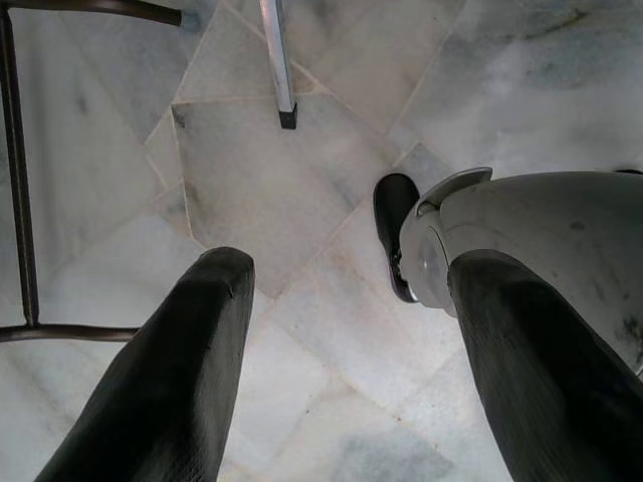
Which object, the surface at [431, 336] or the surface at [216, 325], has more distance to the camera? surface at [431, 336]
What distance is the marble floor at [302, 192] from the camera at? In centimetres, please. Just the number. 62.0
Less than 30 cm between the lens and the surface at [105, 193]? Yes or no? no
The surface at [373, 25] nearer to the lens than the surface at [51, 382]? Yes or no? yes
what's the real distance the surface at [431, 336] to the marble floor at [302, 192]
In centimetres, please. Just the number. 30.2
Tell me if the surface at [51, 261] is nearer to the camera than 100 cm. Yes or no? yes
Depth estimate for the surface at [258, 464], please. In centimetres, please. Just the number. 69.6
